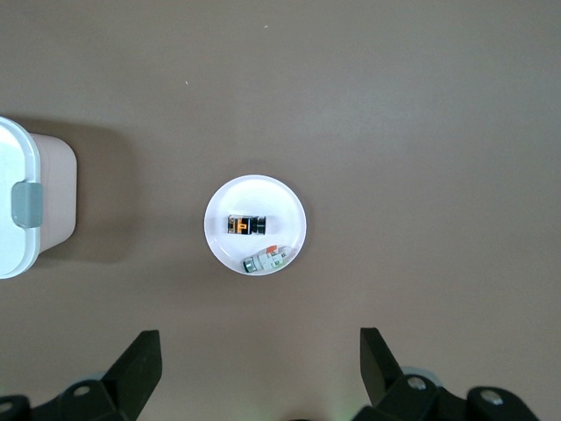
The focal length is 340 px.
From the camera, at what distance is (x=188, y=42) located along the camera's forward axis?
0.58 meters

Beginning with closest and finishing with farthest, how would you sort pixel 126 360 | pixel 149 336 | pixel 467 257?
pixel 126 360 → pixel 149 336 → pixel 467 257

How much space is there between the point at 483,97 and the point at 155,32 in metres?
0.58

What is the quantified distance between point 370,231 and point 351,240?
37 millimetres

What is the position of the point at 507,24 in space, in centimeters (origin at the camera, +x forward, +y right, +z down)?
(56.0, 37.6, -31.3)

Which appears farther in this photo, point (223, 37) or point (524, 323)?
point (524, 323)

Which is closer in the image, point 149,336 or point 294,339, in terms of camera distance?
point 149,336

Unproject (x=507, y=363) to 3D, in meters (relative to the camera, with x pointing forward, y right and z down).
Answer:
(0.651, 0.437, 0.294)

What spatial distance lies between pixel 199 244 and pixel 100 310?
0.806ft

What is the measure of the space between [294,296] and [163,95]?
43.8 centimetres

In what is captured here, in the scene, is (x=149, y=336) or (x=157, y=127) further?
(x=157, y=127)

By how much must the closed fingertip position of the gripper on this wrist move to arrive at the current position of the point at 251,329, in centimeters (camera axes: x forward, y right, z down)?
(49.7, -5.0, 16.9)

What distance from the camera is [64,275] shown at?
659 millimetres

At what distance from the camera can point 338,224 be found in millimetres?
623

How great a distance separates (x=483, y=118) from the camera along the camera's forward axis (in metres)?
0.58

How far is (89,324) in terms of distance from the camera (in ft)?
2.21

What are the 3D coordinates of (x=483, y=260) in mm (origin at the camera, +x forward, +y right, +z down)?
(622, 371, 89)

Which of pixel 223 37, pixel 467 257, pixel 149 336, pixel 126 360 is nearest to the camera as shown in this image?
pixel 126 360

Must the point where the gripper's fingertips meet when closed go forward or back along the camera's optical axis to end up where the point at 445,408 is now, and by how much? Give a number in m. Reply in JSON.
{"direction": "back", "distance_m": 0.065}

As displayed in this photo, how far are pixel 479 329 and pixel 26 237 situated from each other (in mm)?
786

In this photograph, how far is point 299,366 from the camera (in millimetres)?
669

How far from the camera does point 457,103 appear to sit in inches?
22.95

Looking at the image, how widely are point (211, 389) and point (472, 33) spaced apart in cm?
81.5

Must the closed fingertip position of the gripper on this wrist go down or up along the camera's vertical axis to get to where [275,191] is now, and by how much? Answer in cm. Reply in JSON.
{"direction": "up", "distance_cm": 9.6}

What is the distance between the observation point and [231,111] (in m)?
0.60

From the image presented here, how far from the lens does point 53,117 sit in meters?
0.61

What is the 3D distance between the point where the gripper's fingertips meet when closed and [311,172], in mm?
470
